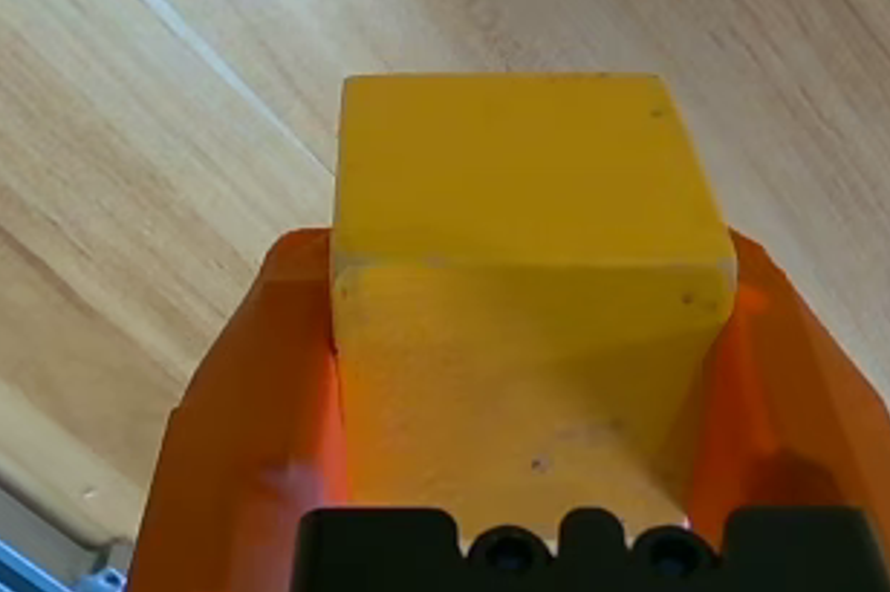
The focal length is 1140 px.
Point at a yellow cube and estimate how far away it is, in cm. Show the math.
Position in the image: (536, 275)
Edges: (336, 306), (729, 306)
Span in the image = 729 - 336 = 393 px
Real span: about 4.1 cm
Distance from the camera = focal length * real span / span in the image = 1140 * 4.1 / 393 = 11.9 cm
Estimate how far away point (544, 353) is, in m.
0.122
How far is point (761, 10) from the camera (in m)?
0.209
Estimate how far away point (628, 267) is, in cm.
11.5
